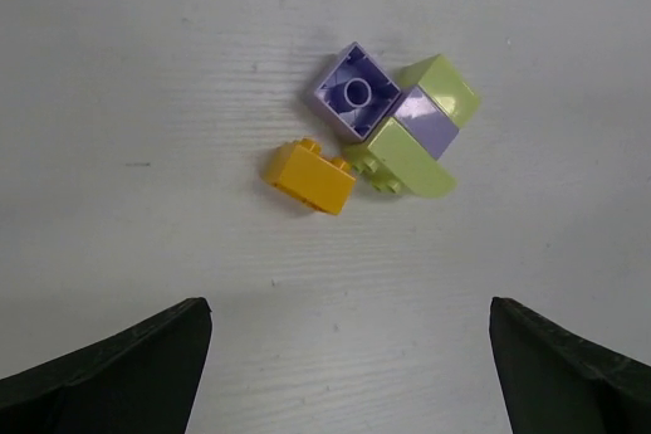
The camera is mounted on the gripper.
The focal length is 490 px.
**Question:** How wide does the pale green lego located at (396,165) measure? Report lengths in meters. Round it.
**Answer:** 0.04 m

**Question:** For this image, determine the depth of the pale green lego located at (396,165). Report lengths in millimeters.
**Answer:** 225 mm

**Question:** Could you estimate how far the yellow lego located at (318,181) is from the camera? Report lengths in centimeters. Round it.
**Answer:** 21 cm

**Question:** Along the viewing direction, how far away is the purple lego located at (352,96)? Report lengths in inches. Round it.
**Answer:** 9 in

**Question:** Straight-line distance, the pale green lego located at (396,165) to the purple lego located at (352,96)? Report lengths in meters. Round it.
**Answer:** 0.04 m

